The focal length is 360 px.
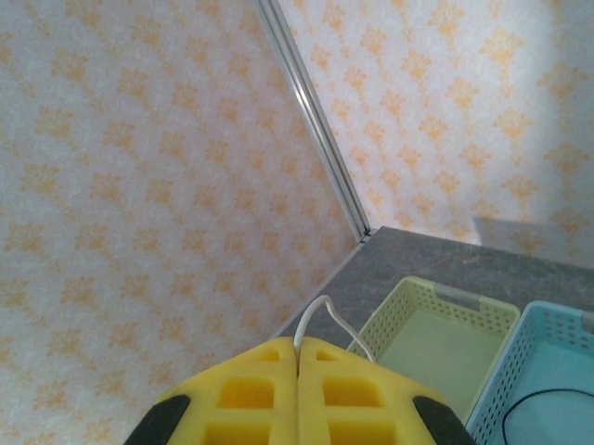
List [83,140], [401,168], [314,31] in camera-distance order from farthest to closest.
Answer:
1. [401,168]
2. [314,31]
3. [83,140]

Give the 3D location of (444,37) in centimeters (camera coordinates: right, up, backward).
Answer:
(22.6, 28.8, -56.8)

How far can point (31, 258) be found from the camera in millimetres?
577

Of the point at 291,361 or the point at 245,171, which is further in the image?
the point at 245,171

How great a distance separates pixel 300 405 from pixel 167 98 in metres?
0.707

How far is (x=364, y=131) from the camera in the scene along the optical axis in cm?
81.9

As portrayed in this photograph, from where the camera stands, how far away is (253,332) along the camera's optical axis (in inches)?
34.33

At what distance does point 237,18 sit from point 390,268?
633mm

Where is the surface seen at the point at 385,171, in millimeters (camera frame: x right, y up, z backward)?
(200, 112, -854)

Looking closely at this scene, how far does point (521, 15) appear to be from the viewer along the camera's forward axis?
481mm

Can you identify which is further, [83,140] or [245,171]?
[245,171]

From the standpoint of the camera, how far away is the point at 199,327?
0.780 metres

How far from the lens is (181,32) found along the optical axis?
670 mm

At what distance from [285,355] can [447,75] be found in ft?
2.100

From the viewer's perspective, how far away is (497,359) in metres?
0.491

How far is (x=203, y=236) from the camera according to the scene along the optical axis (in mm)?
757

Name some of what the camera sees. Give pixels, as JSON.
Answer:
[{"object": "white cable", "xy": [324, 300]}]

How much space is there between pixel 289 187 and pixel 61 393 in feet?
1.971
